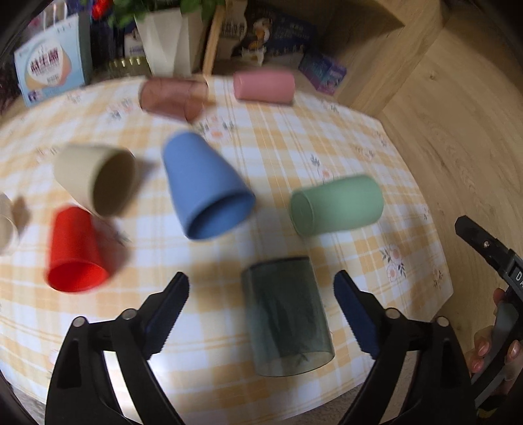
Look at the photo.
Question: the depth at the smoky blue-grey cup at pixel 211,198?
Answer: About 14.4 centimetres.

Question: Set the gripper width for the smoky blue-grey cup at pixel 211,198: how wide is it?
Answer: About 6.0 centimetres.

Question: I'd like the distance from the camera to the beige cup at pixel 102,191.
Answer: About 16.7 centimetres.

